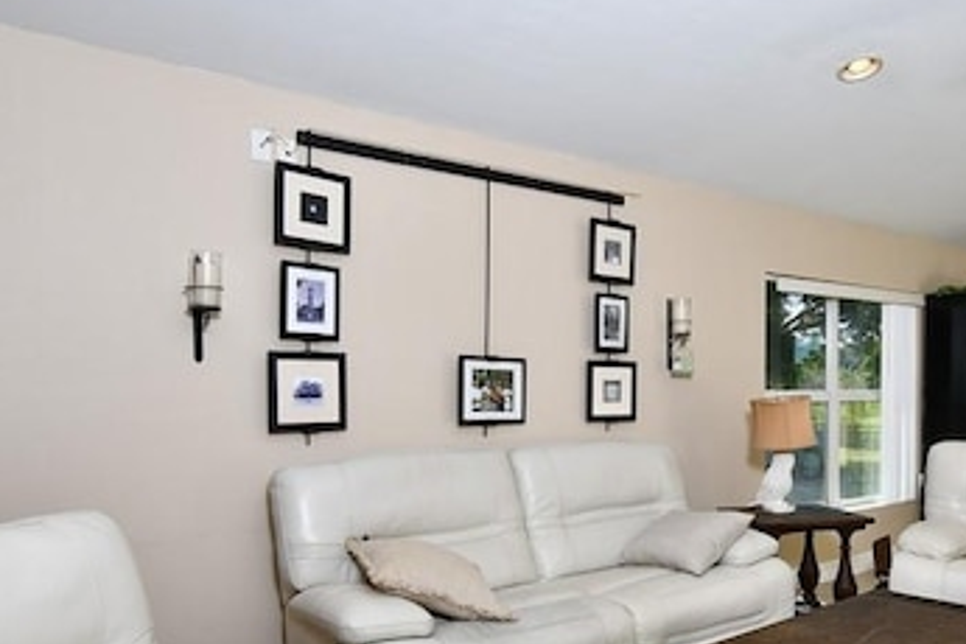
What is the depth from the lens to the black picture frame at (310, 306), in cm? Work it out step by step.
Edge pixels: (310, 262), (310, 342)
Actual span across the line of sight ≈ 31.0 cm
Span in pixels = 342 - 262 = 80 px
Focal length ≈ 790 px
Distance = focal length · actual span / span in pixels = 790 · 31.0 / 80 = 306.1 cm
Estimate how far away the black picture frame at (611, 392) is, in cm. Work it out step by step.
Edge pixels: (611, 359), (611, 424)
Actual span across the line of sight ≈ 33.8 cm
Span in pixels = 424 - 359 = 65 px
Distance = focal length · actual span / span in pixels = 790 · 33.8 / 65 = 410.8 cm
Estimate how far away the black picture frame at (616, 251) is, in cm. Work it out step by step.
Edge pixels: (612, 219), (612, 285)
Actual span across the line of sight ≈ 33.4 cm
Span in pixels = 285 - 219 = 66 px
Distance = focal length · actual span / span in pixels = 790 · 33.4 / 66 = 399.8 cm
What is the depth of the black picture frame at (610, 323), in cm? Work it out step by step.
Edge pixels: (612, 293), (612, 354)
Actual span across the line of sight ≈ 31.3 cm
Span in pixels = 354 - 293 = 61 px
Distance = focal length · actual span / span in pixels = 790 · 31.3 / 61 = 405.4 cm
